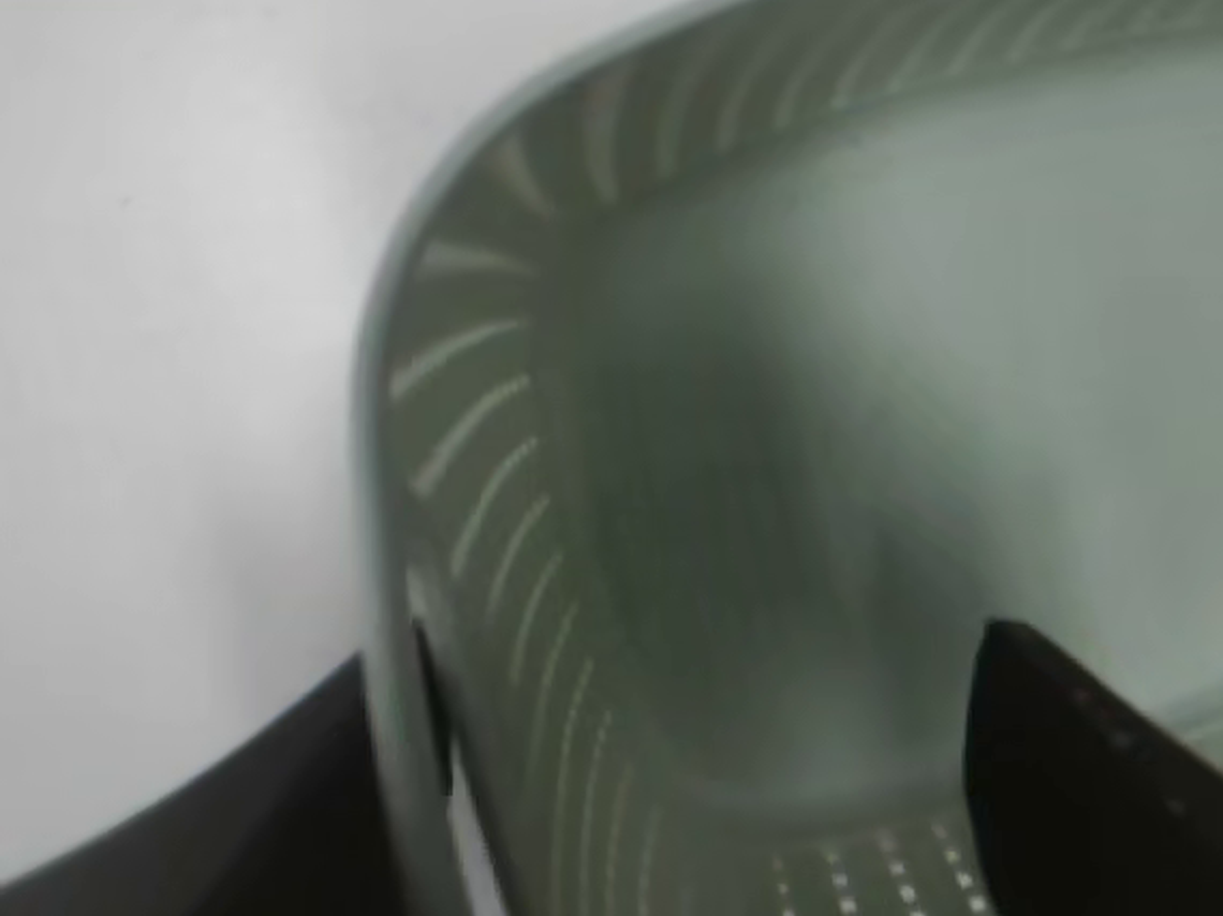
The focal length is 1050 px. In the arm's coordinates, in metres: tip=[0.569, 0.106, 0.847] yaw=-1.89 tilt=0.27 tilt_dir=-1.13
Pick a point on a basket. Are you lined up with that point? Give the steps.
Basket: pixel (902, 367)
Where the gripper would land: (622, 521)
Gap right in the picture ≈ 0.054 m
Gap up in the picture ≈ 0.026 m
Picture right, in the arm's axes = (cos(yaw), sin(yaw)) = (cos(-1.89), sin(-1.89)) = (-0.314, -0.949)
Picture up, in the arm's axes = (-sin(yaw), cos(yaw)) = (0.949, -0.314)
Move = gap right × picture right + gap up × picture up = 0.054 × (-0.314, -0.949) + 0.026 × (0.949, -0.314) = (0.008, -0.059) m
New position = tip + move = (0.569, 0.106) + (0.008, -0.059) = (0.577, 0.047) m
Length of the move = √(0.008² + (-0.059)²) = 0.060 m
Lined up (within 0.02 m)? 0.060 ≥ 0.02, so no
